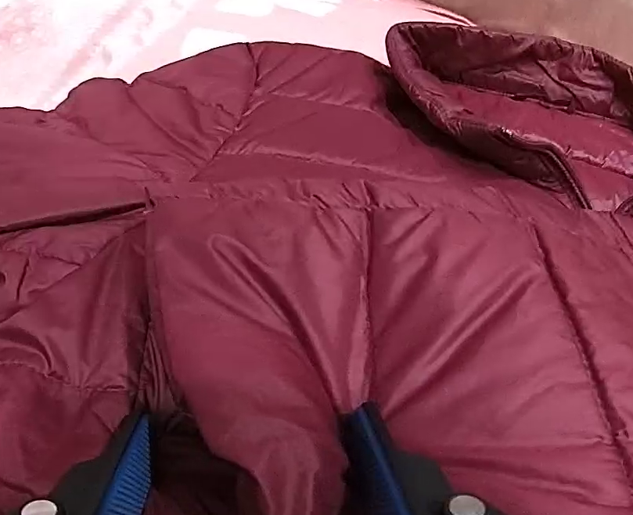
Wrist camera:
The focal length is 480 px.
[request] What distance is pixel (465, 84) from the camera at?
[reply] 28.6 centimeters
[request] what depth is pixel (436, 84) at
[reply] 23.3 centimeters
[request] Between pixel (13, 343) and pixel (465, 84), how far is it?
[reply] 28.5 centimeters
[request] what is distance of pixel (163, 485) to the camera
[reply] 9.5 centimeters
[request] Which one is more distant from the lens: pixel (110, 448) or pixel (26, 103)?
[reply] pixel (26, 103)
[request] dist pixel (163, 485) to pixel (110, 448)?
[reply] 1.8 centimeters
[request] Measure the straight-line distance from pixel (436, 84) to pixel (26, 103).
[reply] 23.4 centimeters
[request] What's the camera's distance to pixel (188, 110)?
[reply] 21.2 centimeters
